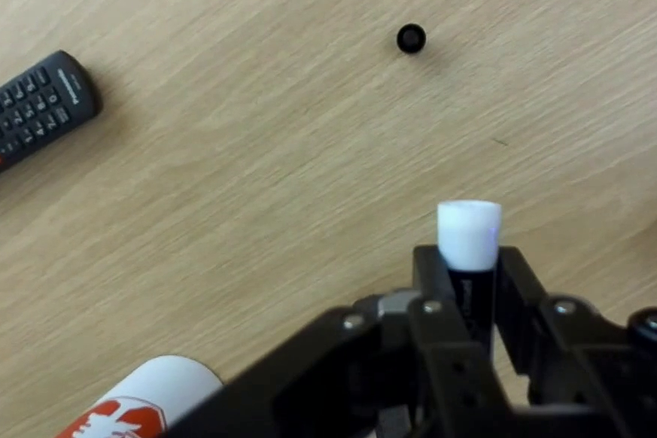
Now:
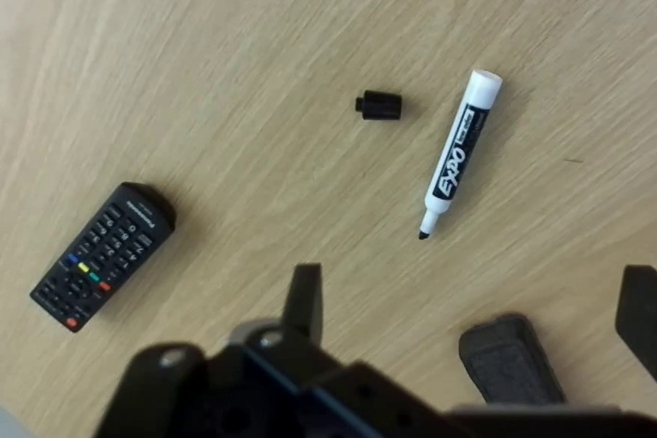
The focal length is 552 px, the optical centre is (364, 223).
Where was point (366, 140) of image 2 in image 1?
[318, 76]
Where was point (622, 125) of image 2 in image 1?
[548, 117]
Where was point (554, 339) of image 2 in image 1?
hidden
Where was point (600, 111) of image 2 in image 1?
[532, 100]
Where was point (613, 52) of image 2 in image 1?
[553, 49]
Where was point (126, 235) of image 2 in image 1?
[42, 105]
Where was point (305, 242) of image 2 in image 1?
[227, 168]
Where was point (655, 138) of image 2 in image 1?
[573, 136]
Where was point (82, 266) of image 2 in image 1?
out of view
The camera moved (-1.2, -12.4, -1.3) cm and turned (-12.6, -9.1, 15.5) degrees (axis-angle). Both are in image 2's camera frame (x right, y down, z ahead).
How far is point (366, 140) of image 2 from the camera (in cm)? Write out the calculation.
Match in image 1: (318, 76)
Lens distortion: small
Corrected for the turn = (318, 76) rotated by (12.6, 9.1, -15.5) degrees = (347, -54)
Parallax in y = -54 - 140 = -194 px
Pixels from centre = -54 - 223 = -277 px
Depth = (focal length * move down - pixels from centre * move ahead) / parallax = (552 * (-12.4) - (-277) * (-1.3)) / (-194) = (-6844.8 - 360.1) / (-194) = -7204.9 / (-194) = 37.1 cm
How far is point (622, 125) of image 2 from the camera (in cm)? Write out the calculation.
Match in image 1: (548, 117)
Lens distortion: small
Corrected for the turn = (548, 117) rotated by (12.6, 9.1, -15.5) degrees = (612, -95)
Parallax in y = -95 - 125 = -220 px
Pixels from centre = -95 - 223 = -318 px
Depth = (focal length * move down - pixels from centre * move ahead) / parallax = (552 * (-12.4) - (-318) * (-1.3)) / (-220) = (-6844.8 - 413.4) / (-220) = -7258.2 / (-220) = 33.0 cm
